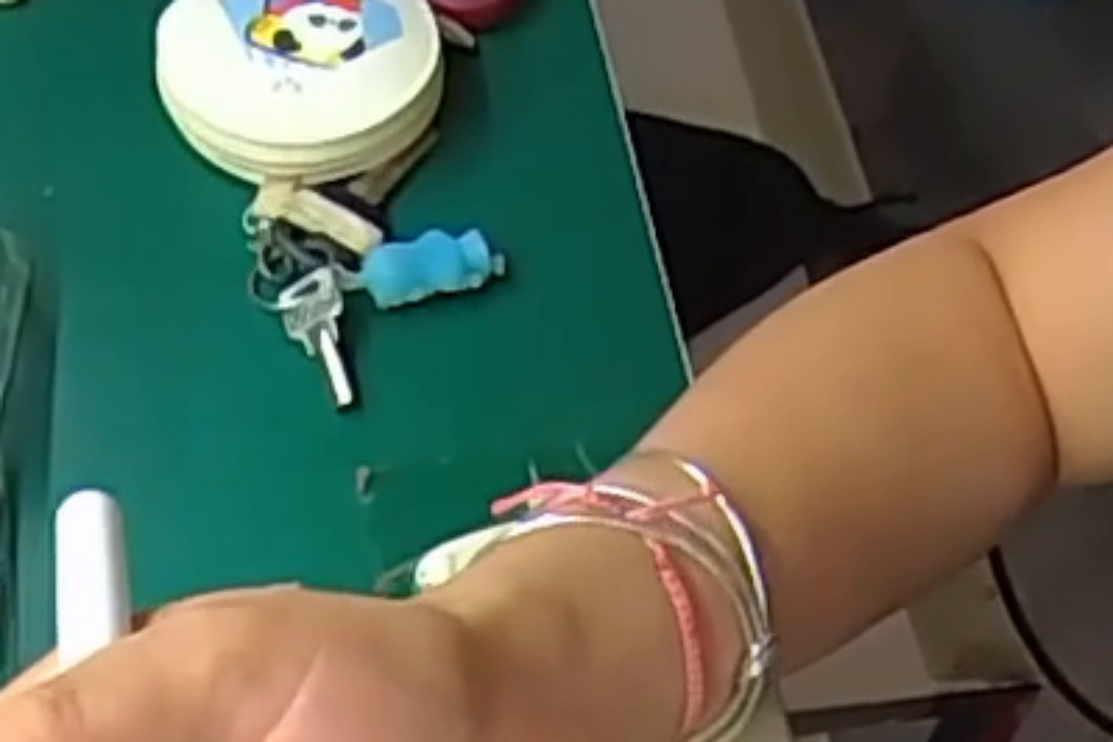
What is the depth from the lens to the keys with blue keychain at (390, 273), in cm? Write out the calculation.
Opposite edges: (250, 277), (434, 144)
True size across the line of sight ≈ 6.3 cm
Size in pixels = sqrt((434 - 250)^2 + (277 - 144)^2) = 227 px
Focal length ≈ 1590 px
Distance = focal length * true size / size in pixels = 1590 * 6.3 / 227 = 44.1 cm
